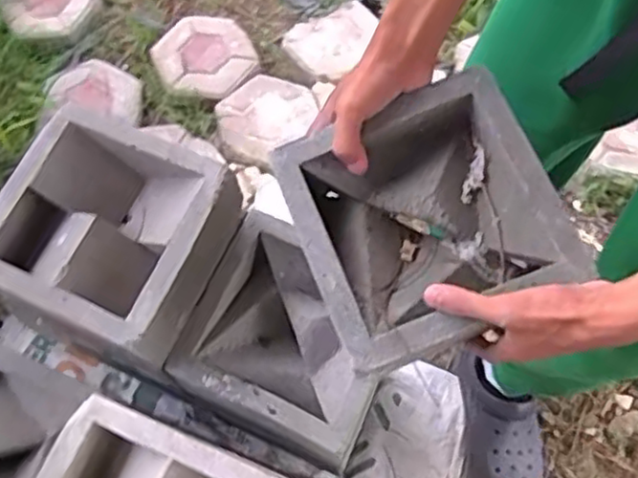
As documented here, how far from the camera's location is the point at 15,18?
4.520 ft

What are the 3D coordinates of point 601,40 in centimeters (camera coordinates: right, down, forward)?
(23.7, -16.7, 57.3)

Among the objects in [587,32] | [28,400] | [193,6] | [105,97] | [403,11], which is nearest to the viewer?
[403,11]

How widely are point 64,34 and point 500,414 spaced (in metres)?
1.11

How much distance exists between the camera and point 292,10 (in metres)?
1.46

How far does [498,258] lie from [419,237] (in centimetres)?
7.0

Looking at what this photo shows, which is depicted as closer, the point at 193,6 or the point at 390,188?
the point at 390,188

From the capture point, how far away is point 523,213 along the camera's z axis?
0.55 m

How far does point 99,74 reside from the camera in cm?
131.7

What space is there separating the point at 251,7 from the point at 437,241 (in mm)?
1052

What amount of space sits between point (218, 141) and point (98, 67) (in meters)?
0.28

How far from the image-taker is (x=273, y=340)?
2.472 feet

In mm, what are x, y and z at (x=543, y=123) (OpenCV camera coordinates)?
(228, -117, 693)

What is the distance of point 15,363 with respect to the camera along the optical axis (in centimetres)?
69.3

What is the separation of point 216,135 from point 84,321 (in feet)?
2.44

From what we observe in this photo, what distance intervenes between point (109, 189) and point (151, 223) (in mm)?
67

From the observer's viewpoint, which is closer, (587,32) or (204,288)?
(587,32)

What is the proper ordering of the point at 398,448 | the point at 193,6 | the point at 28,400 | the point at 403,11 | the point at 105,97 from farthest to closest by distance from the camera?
1. the point at 193,6
2. the point at 105,97
3. the point at 398,448
4. the point at 28,400
5. the point at 403,11

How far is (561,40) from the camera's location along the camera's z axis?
607 mm

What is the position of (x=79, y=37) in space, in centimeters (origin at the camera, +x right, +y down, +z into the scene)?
(-50.3, -42.3, 141.0)

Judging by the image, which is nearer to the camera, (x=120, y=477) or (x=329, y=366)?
(x=120, y=477)

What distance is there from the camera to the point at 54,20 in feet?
4.58

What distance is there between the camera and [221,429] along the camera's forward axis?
112.5cm
